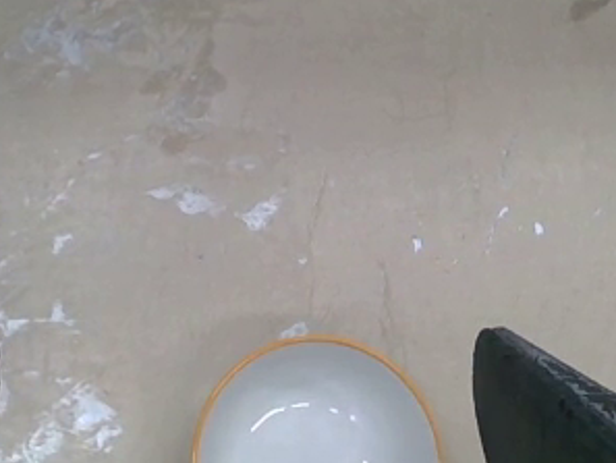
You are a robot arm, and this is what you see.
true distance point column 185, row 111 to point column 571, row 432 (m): 0.378
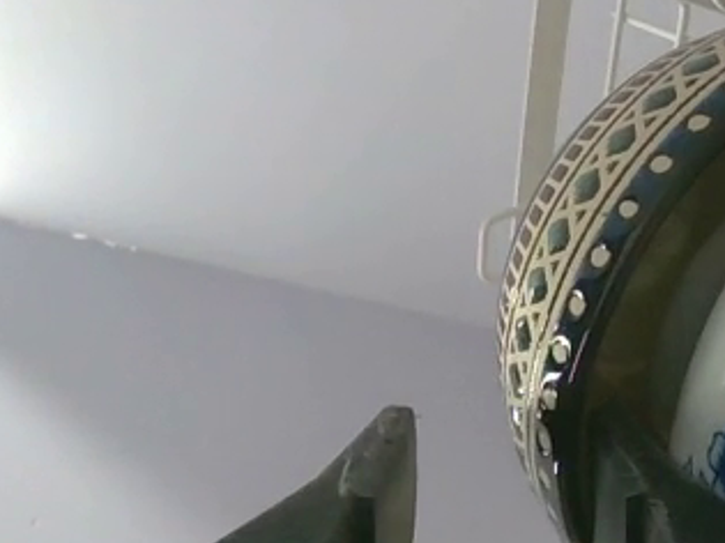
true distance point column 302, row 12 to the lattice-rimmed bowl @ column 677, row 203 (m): 0.394
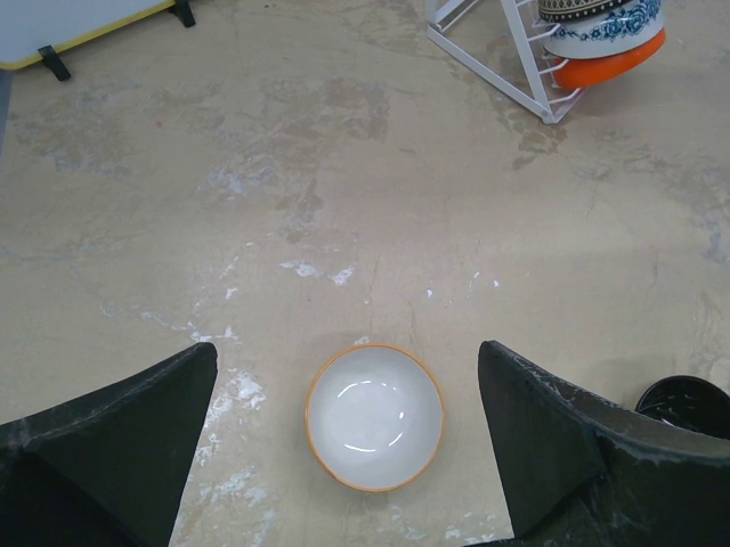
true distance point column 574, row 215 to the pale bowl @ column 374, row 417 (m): 0.312
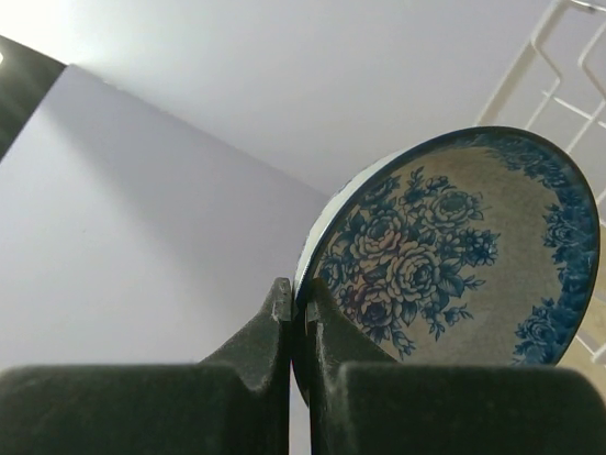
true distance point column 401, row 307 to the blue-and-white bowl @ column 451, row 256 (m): 0.028
